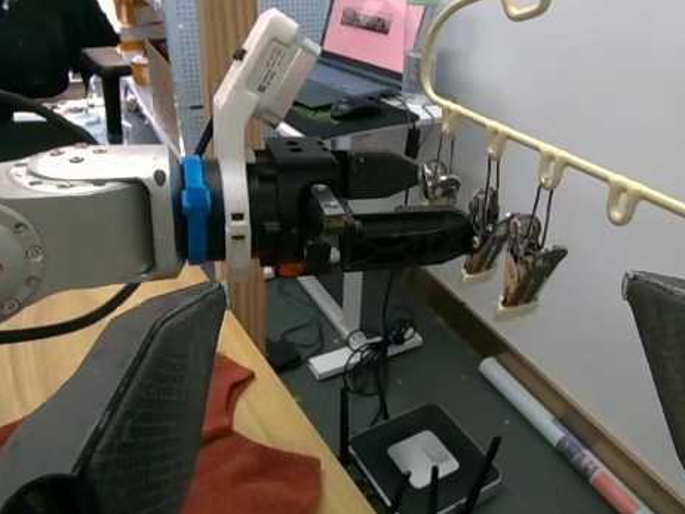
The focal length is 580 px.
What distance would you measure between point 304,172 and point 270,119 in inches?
1.16

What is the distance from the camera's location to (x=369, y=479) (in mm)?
1008

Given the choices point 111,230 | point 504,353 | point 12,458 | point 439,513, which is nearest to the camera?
point 12,458

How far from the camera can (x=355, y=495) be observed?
39.4cm

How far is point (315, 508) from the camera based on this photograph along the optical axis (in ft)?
1.25

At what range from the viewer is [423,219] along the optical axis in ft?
0.92

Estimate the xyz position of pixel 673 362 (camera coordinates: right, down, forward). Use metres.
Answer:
(0.053, 0.017, 0.089)

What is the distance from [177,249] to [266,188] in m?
0.05

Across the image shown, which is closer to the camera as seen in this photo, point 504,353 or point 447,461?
point 447,461

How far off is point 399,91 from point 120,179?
1.13m

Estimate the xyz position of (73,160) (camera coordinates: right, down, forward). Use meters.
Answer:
(-0.111, -0.040, 0.244)

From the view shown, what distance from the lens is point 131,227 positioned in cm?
24.8

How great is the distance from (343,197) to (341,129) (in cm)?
83.1

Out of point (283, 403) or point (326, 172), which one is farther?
point (283, 403)

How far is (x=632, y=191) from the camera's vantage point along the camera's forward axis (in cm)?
20.7

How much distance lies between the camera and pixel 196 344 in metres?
0.09

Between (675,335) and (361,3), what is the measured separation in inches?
57.38

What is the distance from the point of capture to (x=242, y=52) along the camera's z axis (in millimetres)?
248

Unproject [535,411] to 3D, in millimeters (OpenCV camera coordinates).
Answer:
(398, 316, 1176)

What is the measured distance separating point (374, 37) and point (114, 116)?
2.056 ft

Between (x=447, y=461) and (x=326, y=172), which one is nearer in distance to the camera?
(x=326, y=172)

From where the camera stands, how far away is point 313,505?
0.38 metres

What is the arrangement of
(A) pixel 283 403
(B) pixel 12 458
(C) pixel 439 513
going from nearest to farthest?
(B) pixel 12 458 < (A) pixel 283 403 < (C) pixel 439 513
